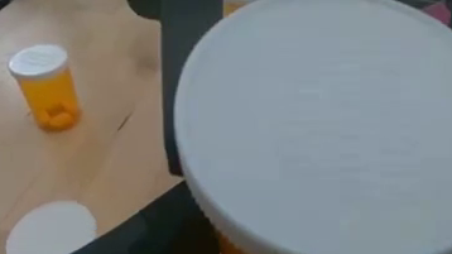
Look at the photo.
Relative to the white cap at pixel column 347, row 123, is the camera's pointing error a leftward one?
Yes.
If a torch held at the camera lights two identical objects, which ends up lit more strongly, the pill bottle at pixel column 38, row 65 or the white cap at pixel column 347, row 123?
The white cap.
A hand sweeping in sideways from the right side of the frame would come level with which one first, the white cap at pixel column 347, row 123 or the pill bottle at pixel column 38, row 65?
The white cap.
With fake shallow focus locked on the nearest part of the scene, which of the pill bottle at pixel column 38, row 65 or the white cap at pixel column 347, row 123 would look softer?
The pill bottle.
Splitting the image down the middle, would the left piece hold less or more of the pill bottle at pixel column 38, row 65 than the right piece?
More.
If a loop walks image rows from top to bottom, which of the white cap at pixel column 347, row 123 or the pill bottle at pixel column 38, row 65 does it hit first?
The pill bottle.
